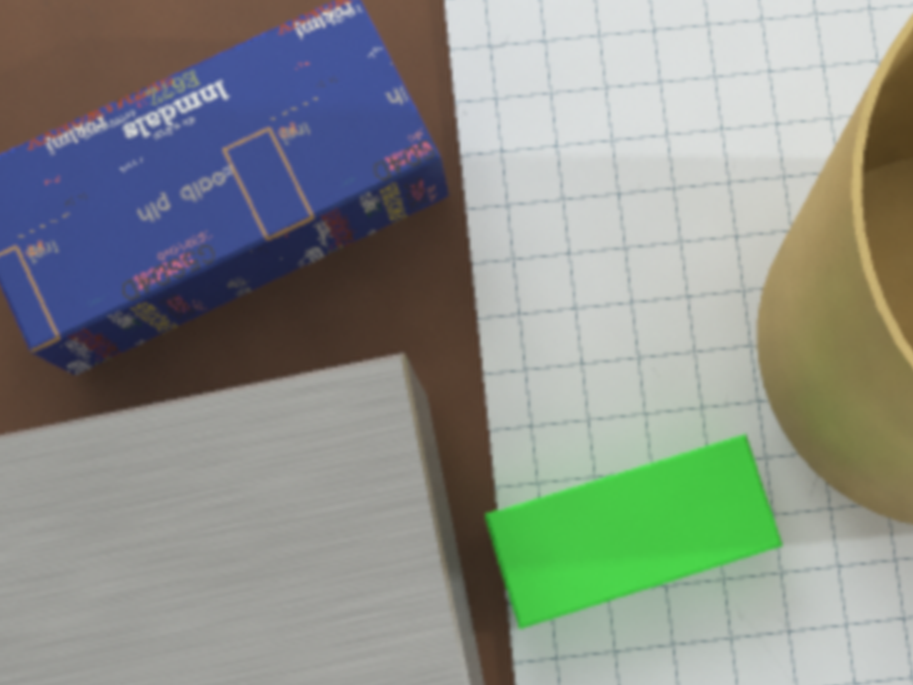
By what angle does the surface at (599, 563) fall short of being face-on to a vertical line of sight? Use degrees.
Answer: around 0 deg
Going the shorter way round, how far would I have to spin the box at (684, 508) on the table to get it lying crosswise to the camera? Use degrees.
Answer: around 17 deg
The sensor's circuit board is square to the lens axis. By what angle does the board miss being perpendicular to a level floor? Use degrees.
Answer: around 79 deg
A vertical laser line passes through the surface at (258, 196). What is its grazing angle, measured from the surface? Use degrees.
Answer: around 90 deg
